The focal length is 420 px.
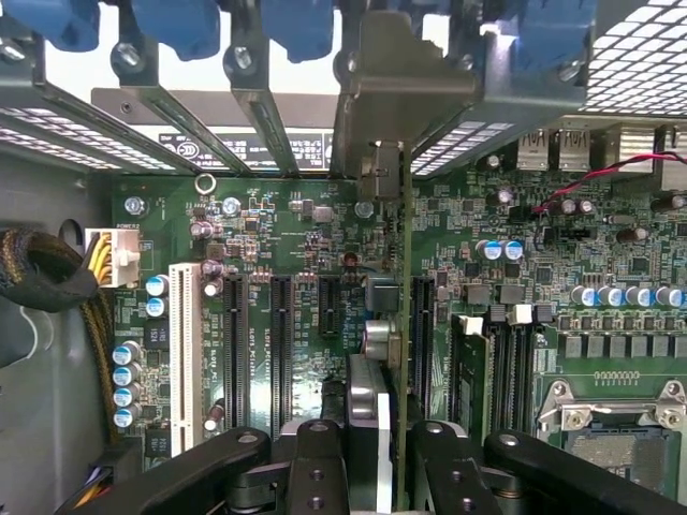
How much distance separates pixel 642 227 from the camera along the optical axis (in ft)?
0.631

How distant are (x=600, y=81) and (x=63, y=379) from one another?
0.212 m

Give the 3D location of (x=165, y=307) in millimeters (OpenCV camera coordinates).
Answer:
(-76, 19, 181)

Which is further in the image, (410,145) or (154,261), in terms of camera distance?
(154,261)

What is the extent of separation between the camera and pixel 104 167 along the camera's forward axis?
6.47 inches

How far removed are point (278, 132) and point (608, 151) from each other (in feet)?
0.453

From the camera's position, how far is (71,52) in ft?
0.239

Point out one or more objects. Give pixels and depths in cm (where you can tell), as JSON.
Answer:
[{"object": "gpu", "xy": [402, 321]}, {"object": "motherboard", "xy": [291, 230], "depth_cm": 18.7}]

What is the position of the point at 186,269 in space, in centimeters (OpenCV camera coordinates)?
(-6.4, 0.3, 17.3)

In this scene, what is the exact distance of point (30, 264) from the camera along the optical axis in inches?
4.89

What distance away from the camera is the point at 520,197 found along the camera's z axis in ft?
0.624

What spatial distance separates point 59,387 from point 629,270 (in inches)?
9.76

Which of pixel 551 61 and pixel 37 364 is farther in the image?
pixel 37 364

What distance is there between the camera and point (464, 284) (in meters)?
0.191

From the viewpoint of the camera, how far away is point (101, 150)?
0.438 ft

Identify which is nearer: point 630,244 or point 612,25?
point 612,25

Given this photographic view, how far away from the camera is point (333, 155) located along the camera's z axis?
0.468 feet

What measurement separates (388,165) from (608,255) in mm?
135
